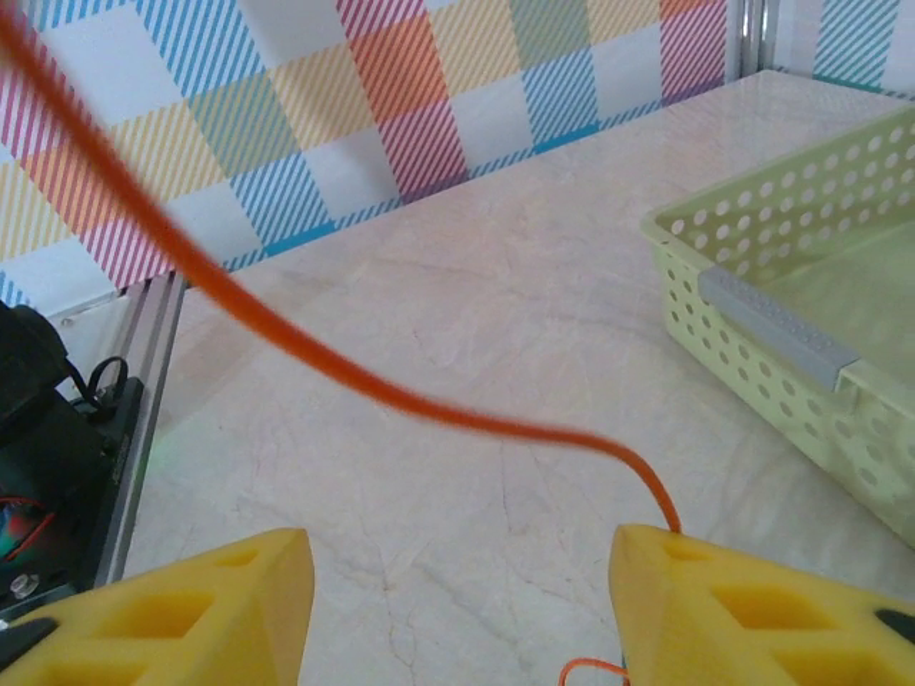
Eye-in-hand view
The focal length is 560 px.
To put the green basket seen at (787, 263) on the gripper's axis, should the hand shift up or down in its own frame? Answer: Go down.
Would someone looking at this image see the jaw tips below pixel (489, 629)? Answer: No.
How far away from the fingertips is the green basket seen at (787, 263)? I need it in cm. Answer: Something like 35.0 centimeters.
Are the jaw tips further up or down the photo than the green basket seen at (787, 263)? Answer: In the photo, the jaw tips appear further down.
